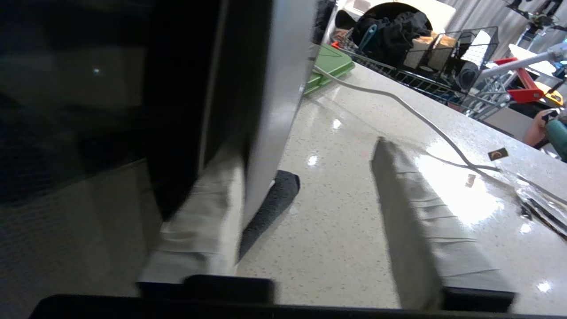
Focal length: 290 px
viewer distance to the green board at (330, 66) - 57cm
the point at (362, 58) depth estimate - 111cm
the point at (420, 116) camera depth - 51cm
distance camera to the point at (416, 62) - 108cm
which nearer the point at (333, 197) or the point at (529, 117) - the point at (333, 197)
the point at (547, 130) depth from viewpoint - 179cm
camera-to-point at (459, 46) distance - 105cm
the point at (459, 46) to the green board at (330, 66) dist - 78cm
